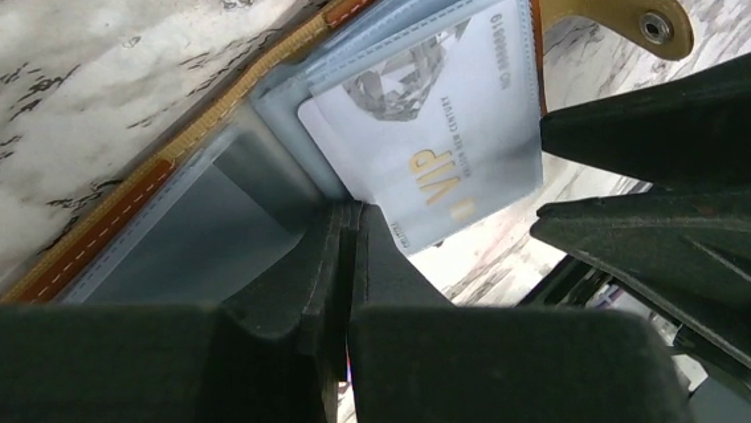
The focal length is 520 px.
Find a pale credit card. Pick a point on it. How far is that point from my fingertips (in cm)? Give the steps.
Where the fingertips would meet: pixel (353, 215), depth ≈ 14.9 cm
Pale credit card: pixel (429, 133), depth ≈ 13.7 cm
Forward = object depth − fingertip depth = 13.7 − 14.9 = -1.2 cm
Right of the fingertips ≈ 2.1 cm
Down from the fingertips ≈ -2.3 cm
Distance = √(forward² + right² + down²) = √((-1.2)² + 2.1² + (-2.3)²) = 3.3 cm
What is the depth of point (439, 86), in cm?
12.7
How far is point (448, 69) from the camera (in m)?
0.124
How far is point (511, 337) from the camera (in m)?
0.033
